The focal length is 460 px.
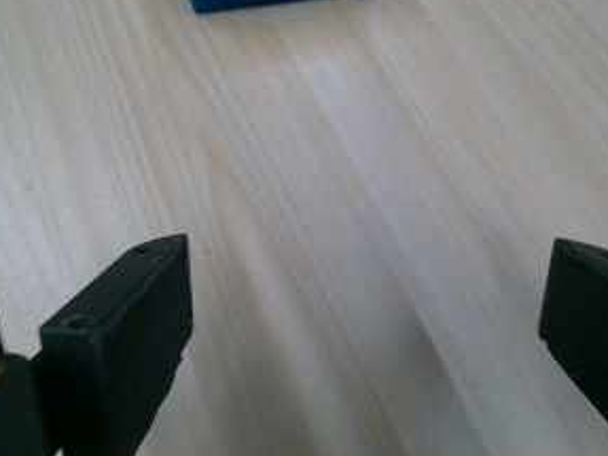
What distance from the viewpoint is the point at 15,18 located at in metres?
0.152

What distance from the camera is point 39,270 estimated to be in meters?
0.126

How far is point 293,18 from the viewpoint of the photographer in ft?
0.539

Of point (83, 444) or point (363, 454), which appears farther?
point (363, 454)

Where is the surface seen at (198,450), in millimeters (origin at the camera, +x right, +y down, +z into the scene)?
(-26, 55, 115)

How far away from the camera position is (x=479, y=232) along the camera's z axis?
0.143 meters

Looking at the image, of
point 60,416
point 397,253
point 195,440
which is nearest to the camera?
point 60,416

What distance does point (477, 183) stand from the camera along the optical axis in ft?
0.490

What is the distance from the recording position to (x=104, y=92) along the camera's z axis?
147 millimetres

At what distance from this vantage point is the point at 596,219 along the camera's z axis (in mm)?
149

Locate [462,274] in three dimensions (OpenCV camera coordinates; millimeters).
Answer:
(48, 14, 138)

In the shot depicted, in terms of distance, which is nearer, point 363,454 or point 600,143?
point 363,454

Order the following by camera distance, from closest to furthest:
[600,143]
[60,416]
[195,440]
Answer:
1. [60,416]
2. [195,440]
3. [600,143]

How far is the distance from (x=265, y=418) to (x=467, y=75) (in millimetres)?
133

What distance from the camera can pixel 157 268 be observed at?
8.0 cm

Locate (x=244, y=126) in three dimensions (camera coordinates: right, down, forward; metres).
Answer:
(-0.019, -0.032, 0.147)

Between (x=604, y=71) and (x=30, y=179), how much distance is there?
0.204 m

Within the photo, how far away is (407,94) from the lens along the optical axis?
15.8 centimetres

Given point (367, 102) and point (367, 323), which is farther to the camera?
point (367, 102)

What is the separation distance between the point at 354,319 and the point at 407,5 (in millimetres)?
121

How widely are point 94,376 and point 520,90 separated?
16.3 cm

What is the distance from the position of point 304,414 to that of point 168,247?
61 millimetres

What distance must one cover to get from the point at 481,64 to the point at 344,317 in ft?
0.352
